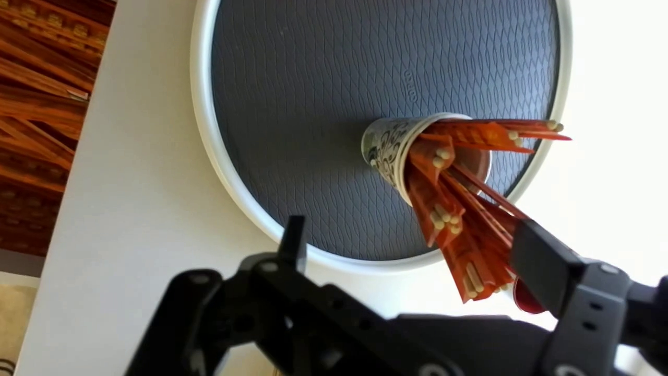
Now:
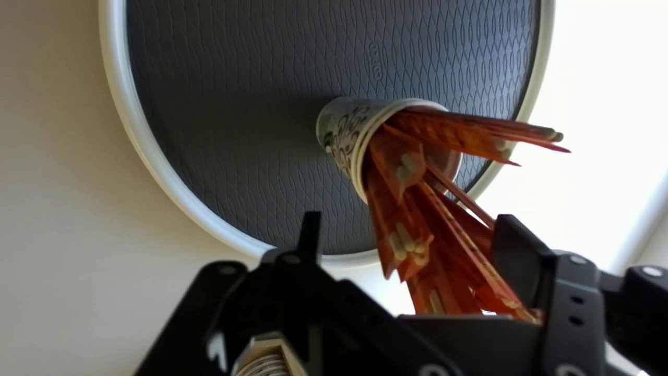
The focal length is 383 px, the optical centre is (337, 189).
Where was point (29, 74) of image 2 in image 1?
[137, 112]
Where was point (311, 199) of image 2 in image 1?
[359, 210]
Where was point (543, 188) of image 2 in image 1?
[580, 197]
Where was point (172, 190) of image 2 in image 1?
[243, 202]
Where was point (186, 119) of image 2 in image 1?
[254, 142]
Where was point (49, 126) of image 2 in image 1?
[149, 152]
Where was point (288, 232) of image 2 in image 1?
[339, 239]
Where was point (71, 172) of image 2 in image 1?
[164, 189]
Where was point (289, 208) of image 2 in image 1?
[340, 217]
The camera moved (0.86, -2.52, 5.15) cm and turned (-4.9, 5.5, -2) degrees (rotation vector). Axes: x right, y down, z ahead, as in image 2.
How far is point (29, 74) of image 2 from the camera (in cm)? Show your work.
In image 1: (137, 112)
Lens distortion: small
Without the rotation = (137, 112) rotated by (4.9, -5.5, 2) degrees = (86, 63)
Parallax in x = 86 − 29 = 57 px
Pixels from centre = 86 − 337 = -251 px
Depth = (focal length × move right − pixels from centre × move ahead) ÷ parallax = (383 × 0.86 − (-251) × 5.15) ÷ 57 = (329.38 − (-1292.65)) ÷ 57 = 1622.03 ÷ 57 = 28.5 cm
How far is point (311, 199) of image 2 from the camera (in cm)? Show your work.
In image 1: (359, 210)
Lens distortion: small
Without the rotation = (359, 210) rotated by (4.9, -5.5, 2) degrees = (322, 177)
Parallax in y = 177 − 199 = -22 px
Pixels from centre = 177 − 189 = -12 px
Depth = (focal length × move down − pixels from centre × move ahead) ÷ parallax = (383 × (-2.52) − (-12) × 5.15) ÷ (-22) = (-965.16 − (-61.8)) ÷ (-22) = -903.36 ÷ (-22) = 41.1 cm
